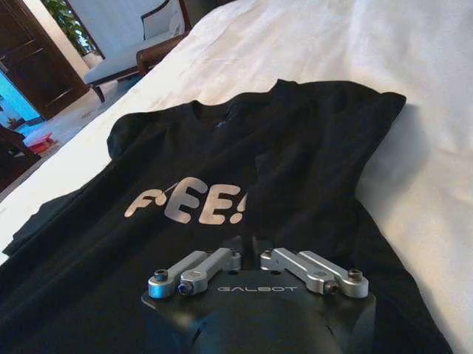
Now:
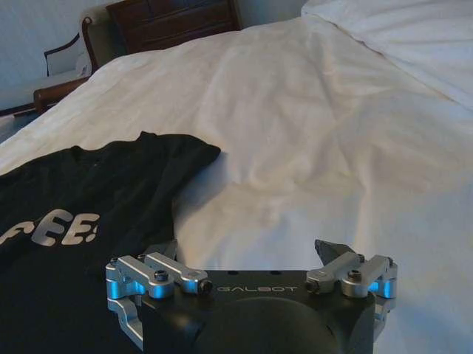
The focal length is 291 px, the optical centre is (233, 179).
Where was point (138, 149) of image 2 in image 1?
[275, 102]
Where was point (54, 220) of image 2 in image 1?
[187, 191]
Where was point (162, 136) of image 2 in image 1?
[305, 84]
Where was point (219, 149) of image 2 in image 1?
[403, 99]
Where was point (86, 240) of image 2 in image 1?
[231, 220]
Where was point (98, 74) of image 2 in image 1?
[199, 26]
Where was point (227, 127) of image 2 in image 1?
[404, 69]
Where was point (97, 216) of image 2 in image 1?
[238, 189]
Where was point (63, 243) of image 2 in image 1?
[201, 221]
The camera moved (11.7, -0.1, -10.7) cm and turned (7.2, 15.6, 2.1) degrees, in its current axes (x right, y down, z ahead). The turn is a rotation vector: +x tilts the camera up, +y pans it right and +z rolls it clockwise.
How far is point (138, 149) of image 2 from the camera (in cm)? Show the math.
Match in image 1: (275, 102)
Lens distortion: small
Corrected for the turn = (275, 102) rotated by (-7.2, -15.6, -2.1) degrees = (193, 140)
Parallax in x = 193 - 138 = 55 px
Pixels from centre = 193 - 233 = -40 px
Depth = (focal length · move right - pixels from centre · move ahead) / parallax = (291 · 11.7 - (-40) · (-10.7)) / 55 = (3404.7 - 428) / 55 = 2976.7 / 55 = 54.1 cm
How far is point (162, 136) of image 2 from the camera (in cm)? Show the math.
Match in image 1: (305, 84)
Lens distortion: small
Corrected for the turn = (305, 84) rotated by (-7.2, -15.6, -2.1) degrees = (221, 124)
Parallax in x = 221 - 162 = 59 px
Pixels from centre = 221 - 233 = -12 px
Depth = (focal length · move right - pixels from centre · move ahead) / parallax = (291 · 11.7 - (-12) · (-10.7)) / 59 = (3404.7 - 128.4) / 59 = 3276.3 / 59 = 55.5 cm
